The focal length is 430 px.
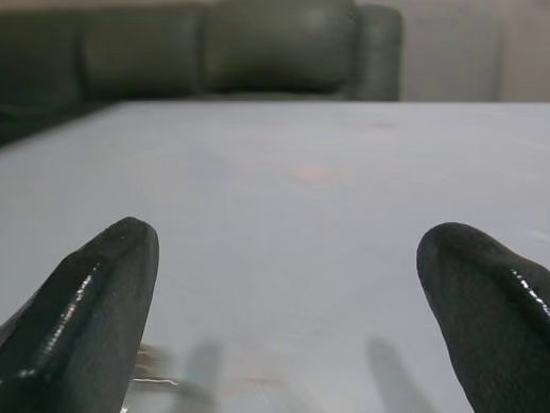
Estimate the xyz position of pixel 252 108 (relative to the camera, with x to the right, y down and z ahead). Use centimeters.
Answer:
(-4.3, -18.0, 79.7)

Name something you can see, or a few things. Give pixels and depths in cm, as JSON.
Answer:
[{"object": "keys", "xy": [157, 371], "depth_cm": 17.9}]

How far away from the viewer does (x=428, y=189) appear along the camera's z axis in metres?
0.382

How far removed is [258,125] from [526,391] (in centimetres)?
67.2

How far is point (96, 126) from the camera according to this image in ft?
2.478

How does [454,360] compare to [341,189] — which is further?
[341,189]

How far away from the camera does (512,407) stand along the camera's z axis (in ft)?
0.228

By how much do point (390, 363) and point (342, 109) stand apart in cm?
64.3

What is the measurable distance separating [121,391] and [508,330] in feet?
0.217

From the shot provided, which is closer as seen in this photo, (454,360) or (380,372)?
(454,360)

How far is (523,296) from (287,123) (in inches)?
26.25

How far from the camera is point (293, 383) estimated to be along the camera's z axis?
0.571 feet

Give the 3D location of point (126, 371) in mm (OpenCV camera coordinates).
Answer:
(-27, 30, 78)

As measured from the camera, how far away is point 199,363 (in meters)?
0.185

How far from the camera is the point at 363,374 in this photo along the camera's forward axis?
0.179 metres

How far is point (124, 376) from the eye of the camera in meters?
0.077

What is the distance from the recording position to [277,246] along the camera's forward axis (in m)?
0.286

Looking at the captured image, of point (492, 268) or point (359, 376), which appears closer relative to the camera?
point (492, 268)
